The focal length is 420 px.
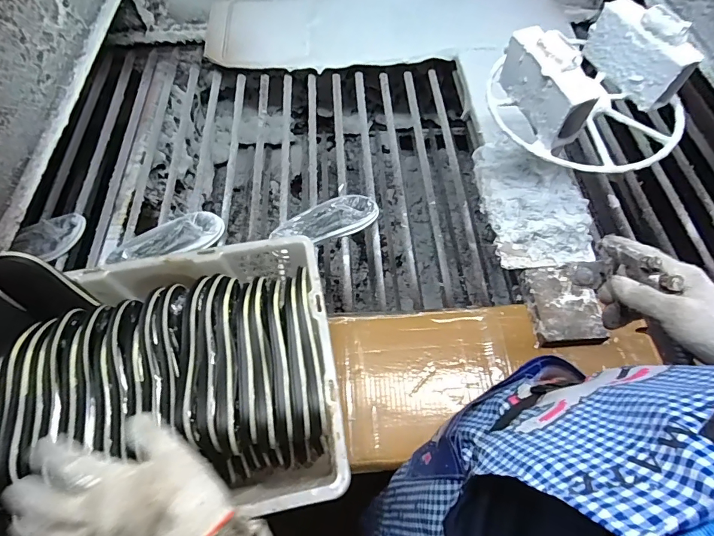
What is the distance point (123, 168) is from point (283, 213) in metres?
0.431

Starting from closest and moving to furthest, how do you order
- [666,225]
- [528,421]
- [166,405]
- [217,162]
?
1. [528,421]
2. [166,405]
3. [666,225]
4. [217,162]

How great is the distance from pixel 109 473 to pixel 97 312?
28.1 centimetres

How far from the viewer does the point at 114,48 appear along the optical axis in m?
1.213

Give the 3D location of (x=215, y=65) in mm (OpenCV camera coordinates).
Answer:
(-380, -545, 1119)

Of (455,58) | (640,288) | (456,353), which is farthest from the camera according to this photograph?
(455,58)

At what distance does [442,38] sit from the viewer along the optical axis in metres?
1.035

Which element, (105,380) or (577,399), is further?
(105,380)

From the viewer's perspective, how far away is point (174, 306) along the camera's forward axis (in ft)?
1.870

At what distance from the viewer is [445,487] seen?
0.435 m

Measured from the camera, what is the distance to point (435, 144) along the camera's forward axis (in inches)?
60.92

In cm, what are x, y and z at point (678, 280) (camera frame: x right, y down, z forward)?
(32.3, 1.3, 41.7)

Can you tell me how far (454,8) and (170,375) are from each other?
43.82 inches

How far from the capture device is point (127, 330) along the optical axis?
1.820 ft

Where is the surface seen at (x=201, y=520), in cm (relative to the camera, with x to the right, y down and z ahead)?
(-13.5, 21.9, 36.2)

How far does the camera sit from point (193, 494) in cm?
36.7

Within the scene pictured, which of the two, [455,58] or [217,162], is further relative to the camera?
[217,162]

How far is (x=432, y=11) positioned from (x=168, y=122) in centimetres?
77.0

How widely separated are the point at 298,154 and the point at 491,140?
0.804 m

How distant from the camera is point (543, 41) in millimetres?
538

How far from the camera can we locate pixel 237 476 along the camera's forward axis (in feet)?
1.929

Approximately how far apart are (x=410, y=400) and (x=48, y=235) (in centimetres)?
80.1

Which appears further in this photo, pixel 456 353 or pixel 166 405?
pixel 456 353
